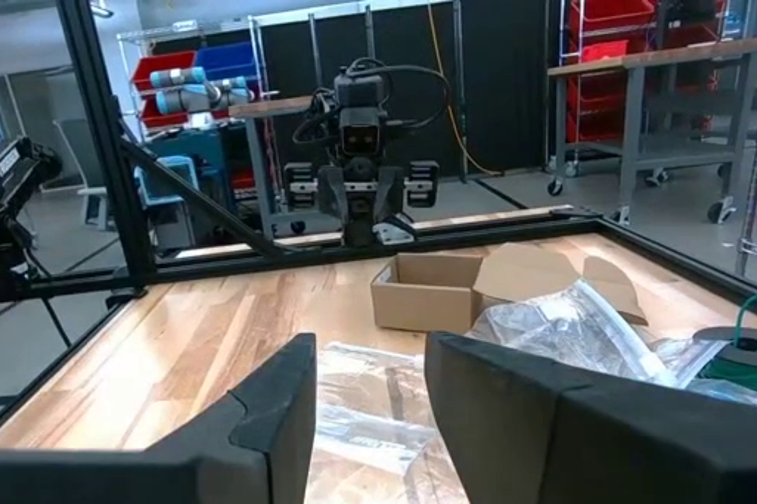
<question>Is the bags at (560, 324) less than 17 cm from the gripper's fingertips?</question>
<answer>No.</answer>
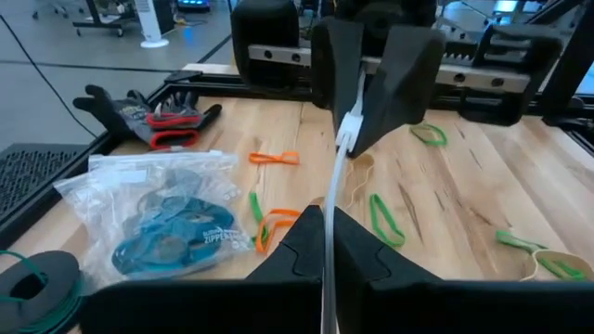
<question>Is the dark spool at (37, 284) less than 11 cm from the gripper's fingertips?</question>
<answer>No.</answer>
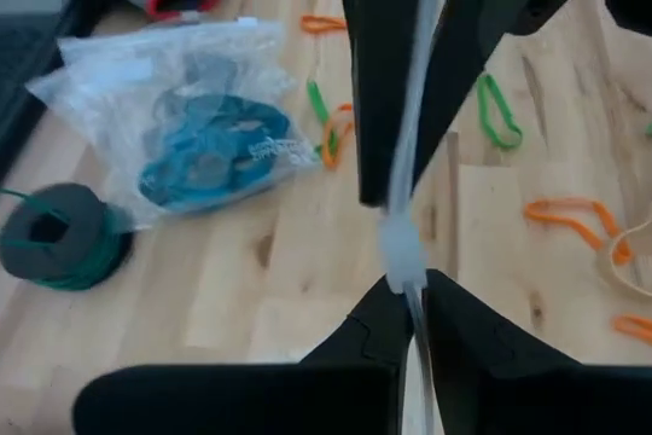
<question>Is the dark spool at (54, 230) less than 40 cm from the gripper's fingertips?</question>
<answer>Yes.</answer>
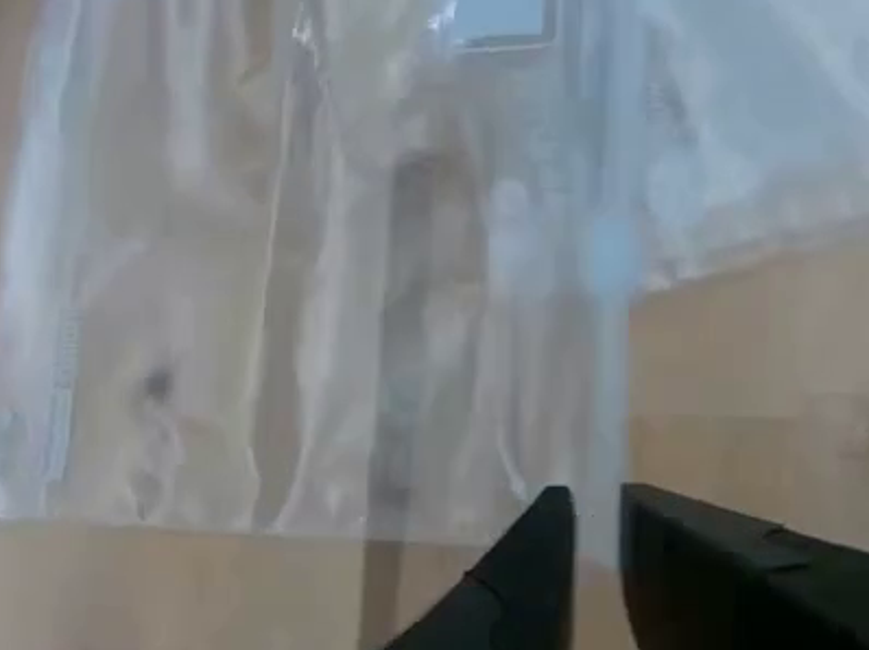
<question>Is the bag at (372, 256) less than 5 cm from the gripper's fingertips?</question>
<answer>No.</answer>
